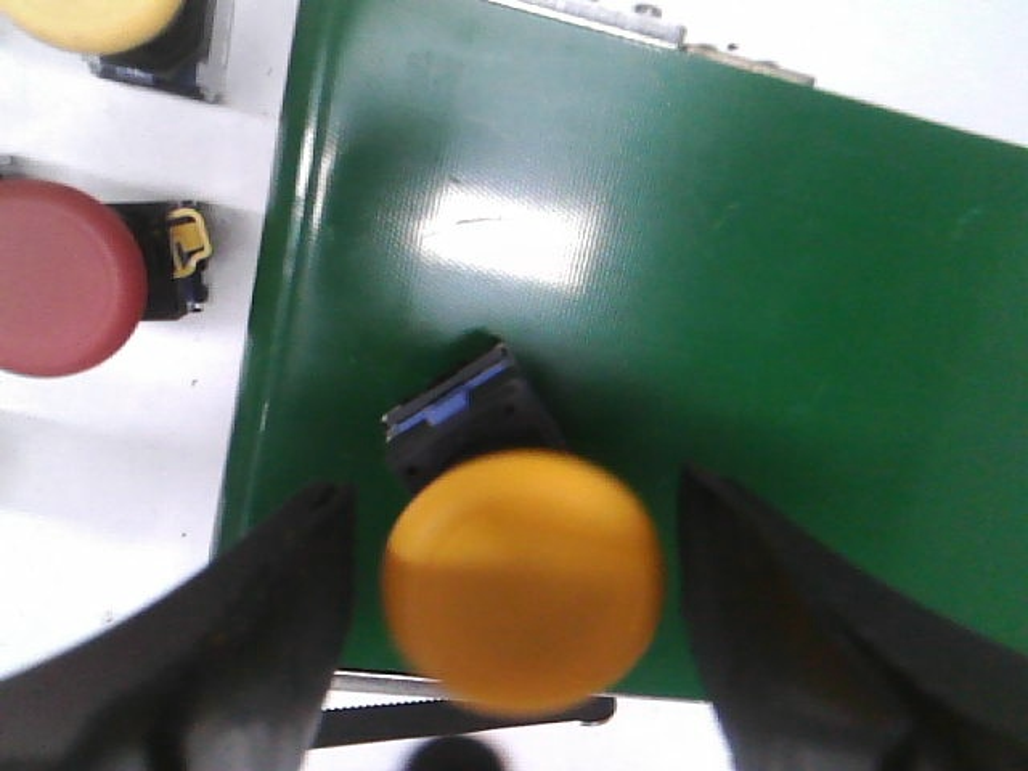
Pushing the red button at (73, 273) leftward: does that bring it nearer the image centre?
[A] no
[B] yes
A
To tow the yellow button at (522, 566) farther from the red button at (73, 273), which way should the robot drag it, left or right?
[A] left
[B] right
B
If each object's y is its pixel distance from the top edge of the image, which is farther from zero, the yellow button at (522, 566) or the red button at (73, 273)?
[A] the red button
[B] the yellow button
B
